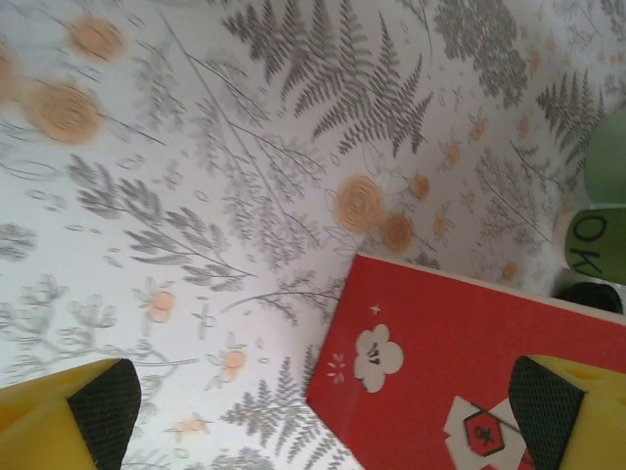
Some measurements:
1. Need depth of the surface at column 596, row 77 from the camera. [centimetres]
The camera is 39.1cm from the surface at column 596, row 77.
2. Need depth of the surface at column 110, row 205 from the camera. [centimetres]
The camera is 19.2cm from the surface at column 110, row 205.
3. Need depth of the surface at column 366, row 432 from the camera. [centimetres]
The camera is 21.0cm from the surface at column 366, row 432.
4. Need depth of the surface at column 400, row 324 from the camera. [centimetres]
The camera is 21.4cm from the surface at column 400, row 324.
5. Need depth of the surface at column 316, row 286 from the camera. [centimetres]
The camera is 25.7cm from the surface at column 316, row 286.
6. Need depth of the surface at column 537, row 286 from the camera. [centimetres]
The camera is 38.1cm from the surface at column 537, row 286.
